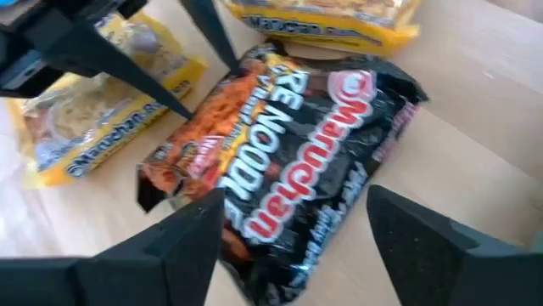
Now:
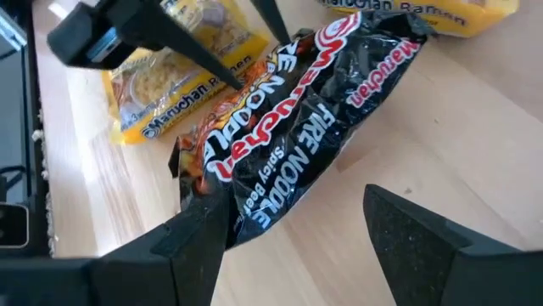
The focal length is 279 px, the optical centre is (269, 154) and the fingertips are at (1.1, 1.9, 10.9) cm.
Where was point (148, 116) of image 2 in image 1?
[73, 151]
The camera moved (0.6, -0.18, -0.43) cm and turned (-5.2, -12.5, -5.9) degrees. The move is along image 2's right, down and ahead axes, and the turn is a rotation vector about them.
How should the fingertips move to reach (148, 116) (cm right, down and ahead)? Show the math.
In image 1: (73, 151)
Lens distortion: small
With the camera's turn undone = (73, 151) rotated by (5.2, 12.5, 5.9) degrees = (154, 112)
Shift in x = 154 - 148 = 6 px, too small to triangulate
Depth by eye ~ 22.0 cm
Right of the camera ~ -9.7 cm
Down from the camera ~ -3.0 cm
Offset = (right, down, depth) - fingertips = (-9.7, -3.0, 22.0) - (1.1, 1.9, 10.9) = (-10.8, -4.9, 11.1) cm
Between the fingers? no
